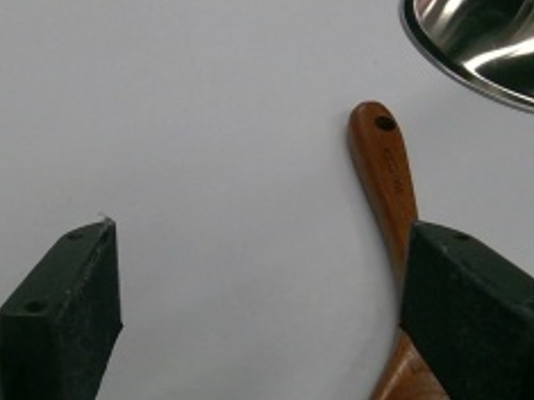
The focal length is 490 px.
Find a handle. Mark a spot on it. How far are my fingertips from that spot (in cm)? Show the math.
Where the fingertips would meet: at (253, 255), depth ~ 11.2 cm
Handle: at (378, 148), depth ~ 20.5 cm
Ahead = object depth - fingertip depth = 20.5 - 11.2 = 9.3 cm
Right of the fingertips ~ 6.1 cm
Down from the fingertips ~ -3.9 cm
Distance = sqrt(ahead**2 + right**2 + down**2) = sqrt(9.3**2 + 6.1**2 + (-3.9)**2) = 11.8 cm
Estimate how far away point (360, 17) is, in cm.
28.7
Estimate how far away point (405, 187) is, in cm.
19.3
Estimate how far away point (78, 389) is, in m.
0.077
